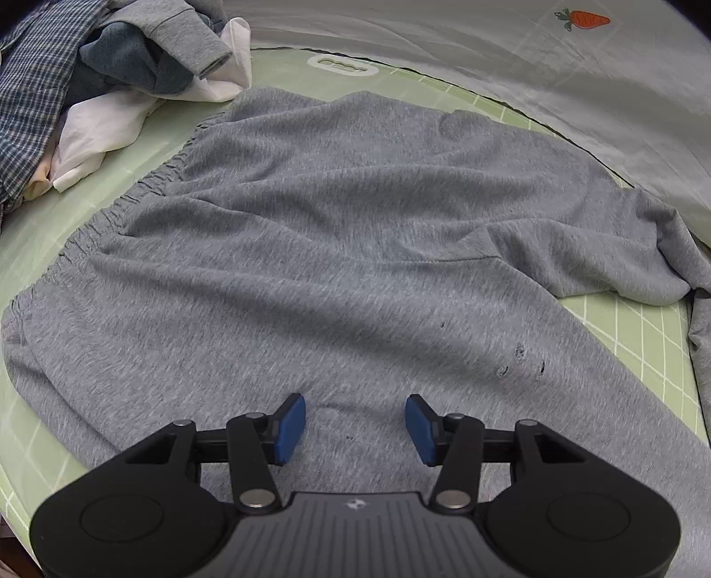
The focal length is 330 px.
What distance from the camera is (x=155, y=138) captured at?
0.258 m

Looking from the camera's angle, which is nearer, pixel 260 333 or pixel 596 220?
pixel 260 333

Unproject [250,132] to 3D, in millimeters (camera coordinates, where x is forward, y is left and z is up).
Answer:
(216, 80, 148)

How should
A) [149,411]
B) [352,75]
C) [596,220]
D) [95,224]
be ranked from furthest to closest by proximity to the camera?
1. [352,75]
2. [596,220]
3. [95,224]
4. [149,411]

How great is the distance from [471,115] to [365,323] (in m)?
0.269

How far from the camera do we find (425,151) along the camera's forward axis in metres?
0.258

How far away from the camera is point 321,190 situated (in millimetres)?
190

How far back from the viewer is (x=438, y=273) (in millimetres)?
187

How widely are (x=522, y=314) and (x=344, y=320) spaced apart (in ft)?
0.342

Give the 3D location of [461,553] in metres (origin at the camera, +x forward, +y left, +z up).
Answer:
(0.045, -0.018, -0.039)

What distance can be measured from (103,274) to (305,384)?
0.523ft

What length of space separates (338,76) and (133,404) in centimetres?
40.4

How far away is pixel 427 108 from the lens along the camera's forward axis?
28.1 cm

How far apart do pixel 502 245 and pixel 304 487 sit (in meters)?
0.183

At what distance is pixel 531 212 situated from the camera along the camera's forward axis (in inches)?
9.27

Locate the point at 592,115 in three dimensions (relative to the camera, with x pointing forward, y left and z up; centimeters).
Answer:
(30.1, -33.1, 29.0)

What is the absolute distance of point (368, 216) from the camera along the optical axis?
201 millimetres

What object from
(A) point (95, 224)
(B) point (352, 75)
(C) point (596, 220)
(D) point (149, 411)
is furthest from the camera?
(B) point (352, 75)

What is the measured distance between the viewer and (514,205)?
23.6 cm

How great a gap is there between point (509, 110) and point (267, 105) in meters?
0.319

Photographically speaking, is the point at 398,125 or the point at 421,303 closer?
the point at 421,303

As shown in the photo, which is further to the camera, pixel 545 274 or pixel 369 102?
pixel 369 102

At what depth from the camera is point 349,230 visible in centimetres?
20.0
